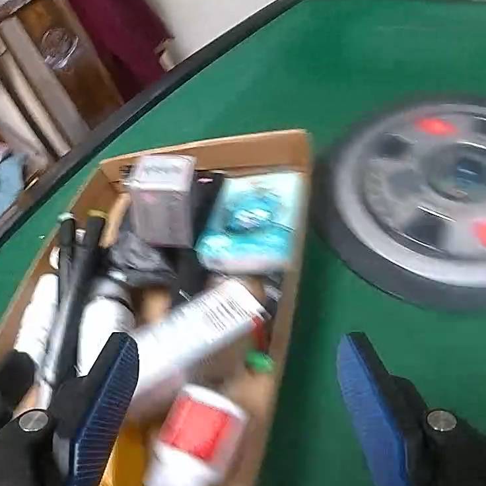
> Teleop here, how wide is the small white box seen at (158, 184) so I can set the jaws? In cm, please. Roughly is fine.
3 cm.
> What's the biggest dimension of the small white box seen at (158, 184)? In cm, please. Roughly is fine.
6 cm.
